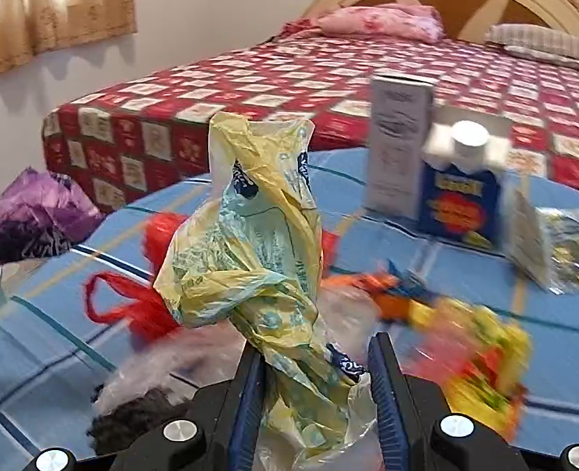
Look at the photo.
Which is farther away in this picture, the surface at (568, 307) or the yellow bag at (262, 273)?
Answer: surface at (568, 307)
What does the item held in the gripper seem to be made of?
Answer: It seems to be made of thin, crinkled plastic film.
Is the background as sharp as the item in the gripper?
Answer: No, the background is blurrier than the item in the gripper.
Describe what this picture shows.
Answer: A gripper holds up a crumpled, pale yellow plastic wrapper above a blue surface scattered with colourful bags and packaging, with a bed with a red and white patterned cover behind.
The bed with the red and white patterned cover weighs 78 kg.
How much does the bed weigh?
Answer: 78 kg
